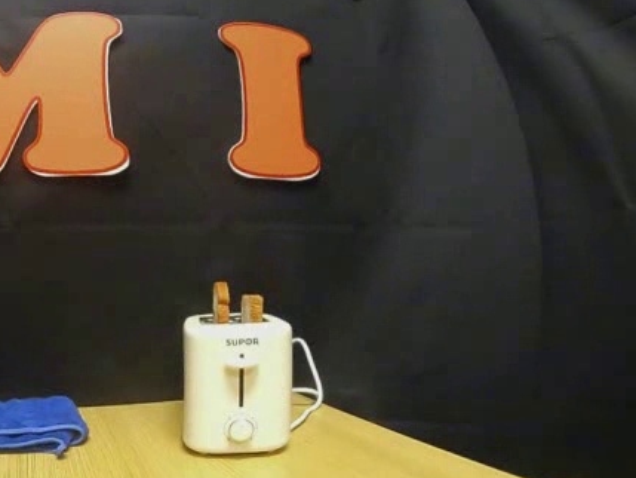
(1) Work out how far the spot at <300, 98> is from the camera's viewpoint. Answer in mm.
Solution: Approx. 821mm.
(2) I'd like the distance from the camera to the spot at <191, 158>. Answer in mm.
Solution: Approx. 722mm.
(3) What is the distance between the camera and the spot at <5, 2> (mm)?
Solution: Approx. 601mm.
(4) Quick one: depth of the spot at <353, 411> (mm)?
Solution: Approx. 818mm.
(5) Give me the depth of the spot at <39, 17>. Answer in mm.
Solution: Approx. 626mm.
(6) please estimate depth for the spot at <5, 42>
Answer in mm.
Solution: Approx. 594mm.
